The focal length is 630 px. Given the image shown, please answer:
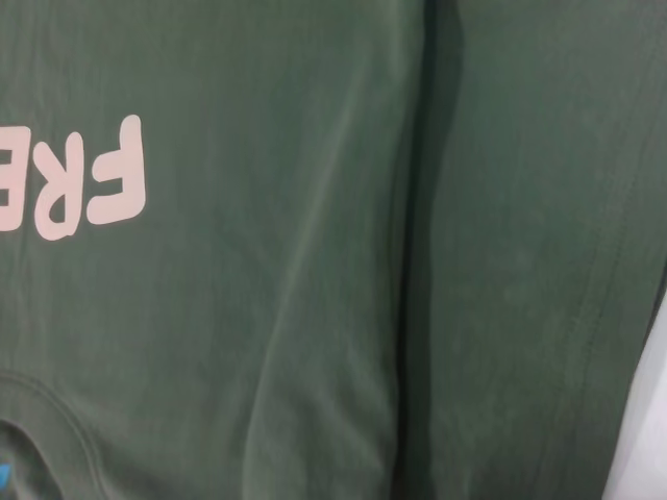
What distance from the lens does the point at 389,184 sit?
22.3 cm

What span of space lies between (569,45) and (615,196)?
0.171 ft

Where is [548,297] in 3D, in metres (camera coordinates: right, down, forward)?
(0.066, 0.014, 0.201)

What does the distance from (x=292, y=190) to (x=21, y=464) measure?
0.188 m

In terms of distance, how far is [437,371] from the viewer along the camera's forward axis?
21.4 cm

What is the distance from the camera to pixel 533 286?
20.3 cm

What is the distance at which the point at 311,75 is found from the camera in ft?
0.820

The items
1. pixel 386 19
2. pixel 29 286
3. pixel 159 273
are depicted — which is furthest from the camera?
pixel 29 286

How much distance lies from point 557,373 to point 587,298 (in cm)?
2.5

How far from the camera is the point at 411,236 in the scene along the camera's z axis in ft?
0.733

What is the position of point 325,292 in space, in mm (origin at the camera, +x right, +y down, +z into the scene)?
(-5, 14, 232)

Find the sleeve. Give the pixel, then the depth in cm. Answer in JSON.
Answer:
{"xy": [520, 261], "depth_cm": 20.6}

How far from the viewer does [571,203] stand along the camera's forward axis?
20.1 centimetres

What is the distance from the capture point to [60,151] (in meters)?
0.314

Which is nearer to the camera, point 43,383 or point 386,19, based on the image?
point 386,19

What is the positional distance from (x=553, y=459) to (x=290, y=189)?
134 mm

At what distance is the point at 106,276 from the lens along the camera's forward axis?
0.290 metres

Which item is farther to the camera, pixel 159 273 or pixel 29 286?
pixel 29 286
